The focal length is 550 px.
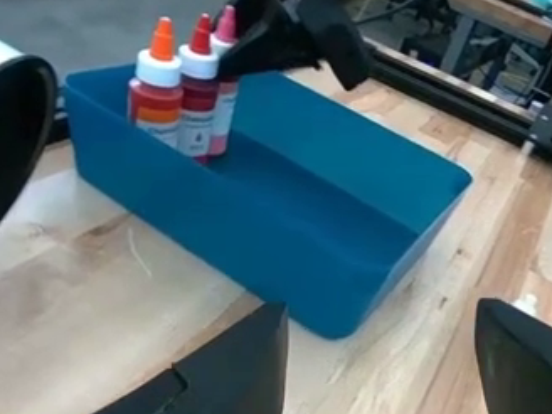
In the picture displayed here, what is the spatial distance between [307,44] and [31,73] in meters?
0.203

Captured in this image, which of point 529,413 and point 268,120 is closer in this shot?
point 529,413

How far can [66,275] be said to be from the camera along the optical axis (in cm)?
32.4

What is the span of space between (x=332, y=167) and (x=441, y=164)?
0.100 meters

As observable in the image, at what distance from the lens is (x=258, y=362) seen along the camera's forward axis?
8.0cm

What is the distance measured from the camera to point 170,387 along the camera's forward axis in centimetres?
7.0

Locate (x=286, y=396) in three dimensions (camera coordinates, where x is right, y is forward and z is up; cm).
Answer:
(0.6, 28.7, -10.1)

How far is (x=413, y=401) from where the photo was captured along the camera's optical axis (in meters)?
0.301

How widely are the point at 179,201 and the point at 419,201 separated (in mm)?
203

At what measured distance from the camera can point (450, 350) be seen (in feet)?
1.127

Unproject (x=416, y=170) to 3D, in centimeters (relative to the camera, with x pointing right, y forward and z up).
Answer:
(11.6, 44.0, 3.0)

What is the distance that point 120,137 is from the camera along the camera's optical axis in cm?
36.0

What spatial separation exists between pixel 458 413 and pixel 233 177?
0.253m

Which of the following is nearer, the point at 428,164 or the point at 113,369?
the point at 113,369

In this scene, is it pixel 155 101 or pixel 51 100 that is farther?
pixel 155 101

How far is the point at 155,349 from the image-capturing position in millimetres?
294

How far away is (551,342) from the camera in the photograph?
3.08 inches
